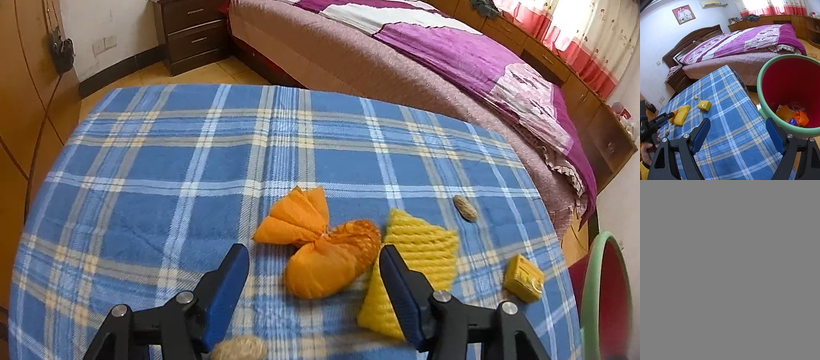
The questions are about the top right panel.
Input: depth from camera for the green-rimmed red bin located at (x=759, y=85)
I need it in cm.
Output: around 18.9 cm
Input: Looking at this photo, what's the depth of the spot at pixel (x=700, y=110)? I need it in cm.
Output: around 25.8 cm
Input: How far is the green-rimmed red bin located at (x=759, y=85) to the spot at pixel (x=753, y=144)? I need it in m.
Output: around 0.128 m
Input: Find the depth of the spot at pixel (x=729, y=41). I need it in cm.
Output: around 118.1 cm
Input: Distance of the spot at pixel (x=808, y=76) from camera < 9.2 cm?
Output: no
